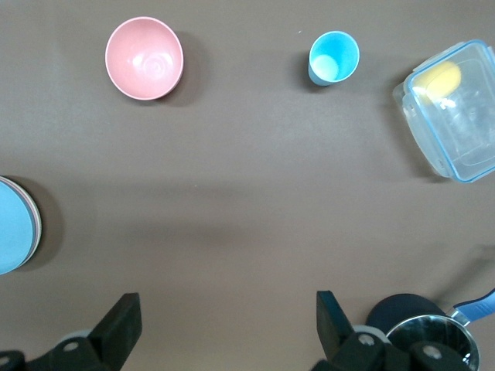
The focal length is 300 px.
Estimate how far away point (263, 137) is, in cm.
56.6
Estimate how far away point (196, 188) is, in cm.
58.5
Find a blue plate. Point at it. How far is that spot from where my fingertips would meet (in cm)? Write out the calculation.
Where the fingertips would meet: at (229, 295), depth ≈ 16.4 cm
Blue plate: at (12, 225), depth ≈ 59.5 cm
Ahead = object depth - fingertip depth = 59.5 - 16.4 = 43.1 cm
Right of the fingertips ≈ -46.4 cm
Down from the fingertips ≈ 1.8 cm
Straight-line distance = √(ahead² + right² + down²) = √(43.1² + (-46.4)² + 1.8²) = 63.4 cm
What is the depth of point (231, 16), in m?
0.54
